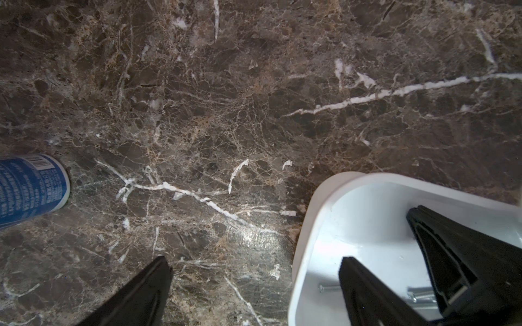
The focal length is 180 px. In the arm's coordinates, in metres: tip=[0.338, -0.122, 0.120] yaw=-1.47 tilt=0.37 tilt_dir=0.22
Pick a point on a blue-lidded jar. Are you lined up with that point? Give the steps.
Blue-lidded jar: pixel (47, 190)
Where the gripper would land: (260, 200)
Error right in the image ≈ -0.225 m
Error up in the image ≈ 0.014 m
Image right, in the arm's axes = (cos(yaw), sin(yaw)) = (cos(-1.47), sin(-1.47)) = (0.101, -0.995)
Image up, in the arm's axes = (-sin(yaw), cos(yaw)) = (0.995, 0.101)
Move = error right × image right + error up × image up = -0.225 × (0.101, -0.995) + 0.014 × (0.995, 0.101) = (-0.009, 0.225) m
New position = tip + move = (0.338, -0.122) + (-0.009, 0.225) = (0.329, 0.103) m
Length of the move = √((-0.009)² + 0.225²) = 0.225 m
Lined up (within 0.02 m)? 0.225 ≥ 0.02, so no
